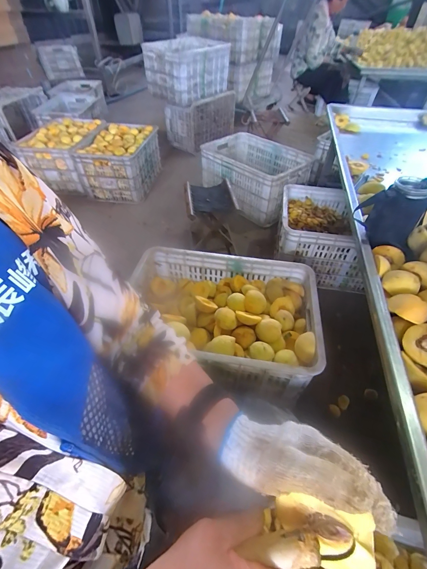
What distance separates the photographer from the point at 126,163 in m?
1.33

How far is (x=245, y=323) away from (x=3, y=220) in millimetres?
605

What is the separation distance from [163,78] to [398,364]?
186.2 cm

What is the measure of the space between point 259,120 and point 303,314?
1410mm

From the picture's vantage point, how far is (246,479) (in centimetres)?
22.6

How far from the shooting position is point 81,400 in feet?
0.65

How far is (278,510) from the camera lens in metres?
0.22

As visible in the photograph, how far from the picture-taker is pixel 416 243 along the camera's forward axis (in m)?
0.56

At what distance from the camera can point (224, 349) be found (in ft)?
2.14

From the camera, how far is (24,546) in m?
0.16

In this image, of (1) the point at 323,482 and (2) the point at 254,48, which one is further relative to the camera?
(2) the point at 254,48

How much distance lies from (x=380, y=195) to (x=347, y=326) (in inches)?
22.33

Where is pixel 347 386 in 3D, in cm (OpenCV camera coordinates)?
(43.0, 32.5, 83.3)

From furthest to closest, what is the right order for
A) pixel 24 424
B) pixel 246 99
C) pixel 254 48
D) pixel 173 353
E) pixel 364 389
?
pixel 246 99 → pixel 254 48 → pixel 364 389 → pixel 173 353 → pixel 24 424

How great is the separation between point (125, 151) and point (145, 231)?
42.6 centimetres

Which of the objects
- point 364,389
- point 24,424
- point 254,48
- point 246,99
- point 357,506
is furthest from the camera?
point 246,99

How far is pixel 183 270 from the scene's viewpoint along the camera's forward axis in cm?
89.2

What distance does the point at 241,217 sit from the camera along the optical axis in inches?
54.48

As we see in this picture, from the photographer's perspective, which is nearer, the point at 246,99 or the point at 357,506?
the point at 357,506

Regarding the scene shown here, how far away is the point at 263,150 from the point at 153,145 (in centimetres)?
64.3

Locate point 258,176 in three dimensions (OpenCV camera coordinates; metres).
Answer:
(0.210, -0.501, 1.208)

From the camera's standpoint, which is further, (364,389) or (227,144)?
(227,144)

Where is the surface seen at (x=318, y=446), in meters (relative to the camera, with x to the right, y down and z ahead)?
(0.091, 0.140, 0.224)
